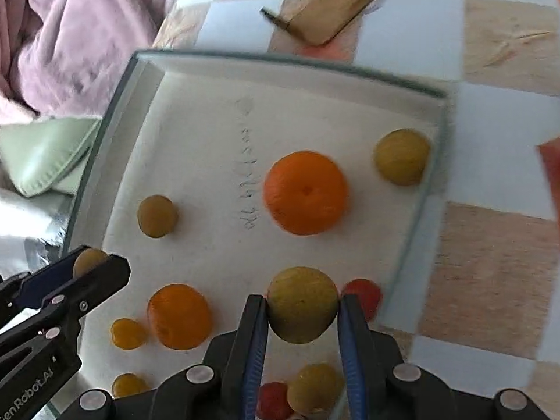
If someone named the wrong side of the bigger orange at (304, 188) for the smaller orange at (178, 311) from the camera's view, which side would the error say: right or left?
Right.
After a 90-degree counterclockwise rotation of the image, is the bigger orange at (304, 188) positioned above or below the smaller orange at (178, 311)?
Above.
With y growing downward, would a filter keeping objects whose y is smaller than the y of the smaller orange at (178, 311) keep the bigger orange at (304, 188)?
Yes.
